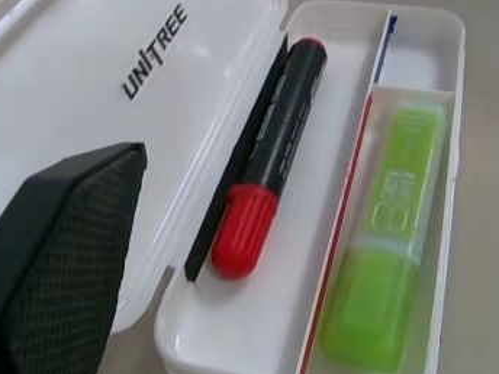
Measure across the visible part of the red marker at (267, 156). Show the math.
Real size: about 1.6 cm
Edges: (253, 152), (290, 164)
Size in the image = sqrt((290 - 253)^2 + (164 - 152)^2) = 39 px
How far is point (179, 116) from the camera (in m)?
0.226
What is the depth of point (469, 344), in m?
0.189
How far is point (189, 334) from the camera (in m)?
0.193
